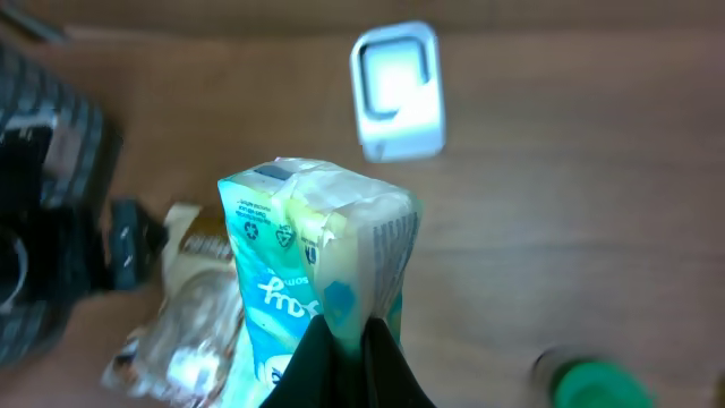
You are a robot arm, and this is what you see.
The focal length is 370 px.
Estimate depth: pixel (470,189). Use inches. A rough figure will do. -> 16 in
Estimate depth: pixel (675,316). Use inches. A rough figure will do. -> 13 in
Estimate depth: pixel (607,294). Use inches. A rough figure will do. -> 14 in
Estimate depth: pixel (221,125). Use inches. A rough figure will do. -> 20 in
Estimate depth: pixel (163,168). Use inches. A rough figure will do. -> 20 in
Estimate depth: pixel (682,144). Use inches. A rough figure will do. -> 15 in
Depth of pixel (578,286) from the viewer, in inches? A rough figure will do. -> 14 in
